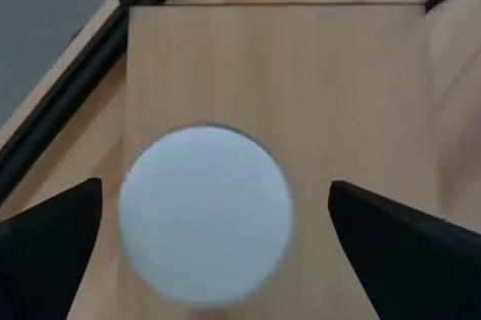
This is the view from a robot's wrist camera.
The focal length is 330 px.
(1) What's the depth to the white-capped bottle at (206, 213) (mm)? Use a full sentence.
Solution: Relative to the camera, the white-capped bottle at (206, 213) sits at a depth of 90 millimetres.
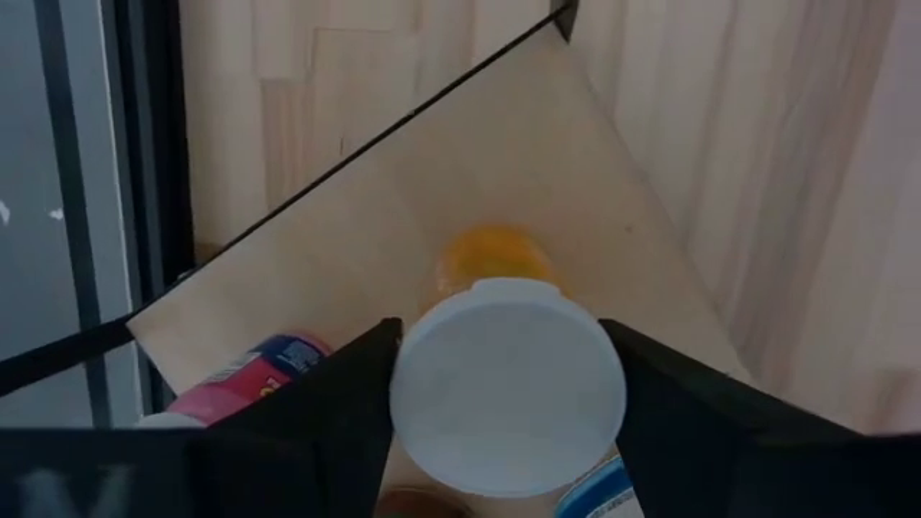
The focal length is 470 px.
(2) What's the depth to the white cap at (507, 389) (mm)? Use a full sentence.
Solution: Relative to the camera, the white cap at (507, 389) sits at a depth of 86 millimetres.
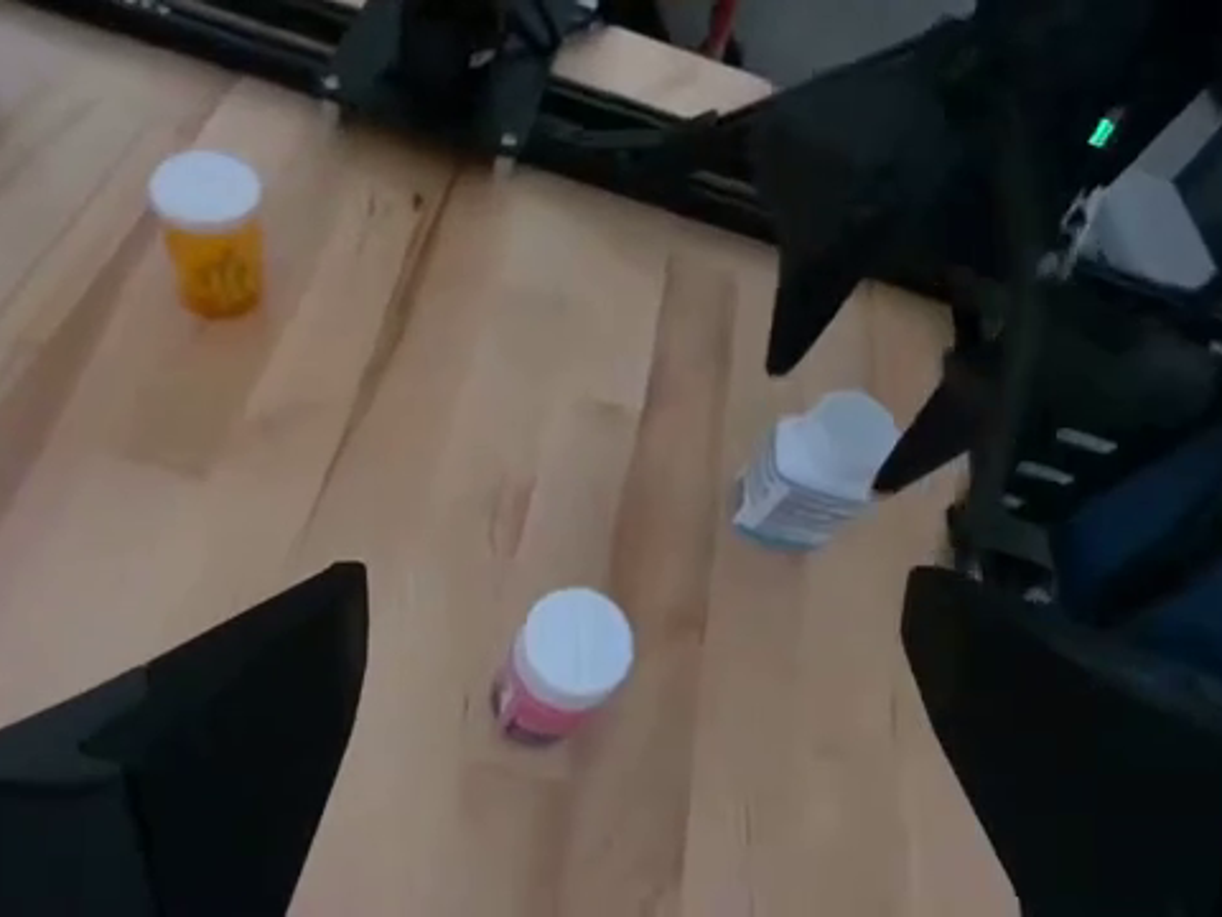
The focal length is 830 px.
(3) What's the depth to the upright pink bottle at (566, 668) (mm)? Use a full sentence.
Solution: Relative to the camera, the upright pink bottle at (566, 668) sits at a depth of 272 millimetres.
